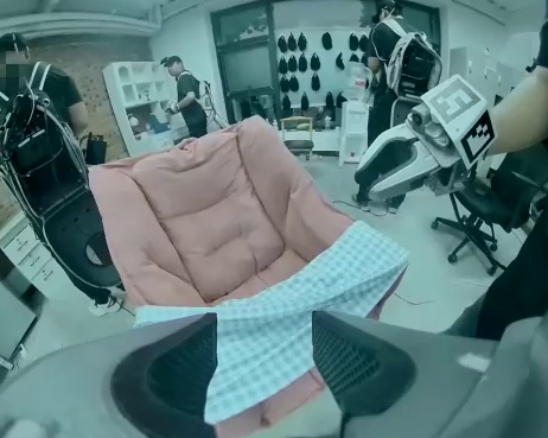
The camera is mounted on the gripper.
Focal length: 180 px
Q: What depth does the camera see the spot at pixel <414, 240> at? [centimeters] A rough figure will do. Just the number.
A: 123
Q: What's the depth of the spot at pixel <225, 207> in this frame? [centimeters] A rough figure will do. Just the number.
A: 62
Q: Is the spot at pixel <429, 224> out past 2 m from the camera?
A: No.
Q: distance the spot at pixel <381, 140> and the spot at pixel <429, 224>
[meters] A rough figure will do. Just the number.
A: 1.66
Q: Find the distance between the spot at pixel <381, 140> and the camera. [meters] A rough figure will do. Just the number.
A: 0.24
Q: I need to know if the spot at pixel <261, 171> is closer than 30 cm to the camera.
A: No.
